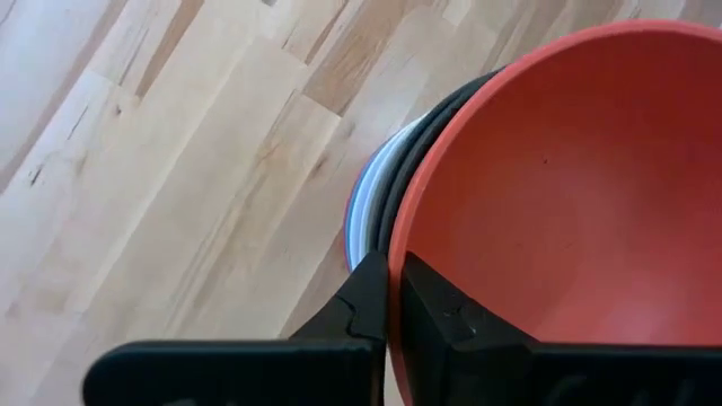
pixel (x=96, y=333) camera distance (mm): 269
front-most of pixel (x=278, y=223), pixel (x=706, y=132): pixel (x=706, y=132)
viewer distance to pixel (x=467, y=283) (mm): 134
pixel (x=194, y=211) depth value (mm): 280
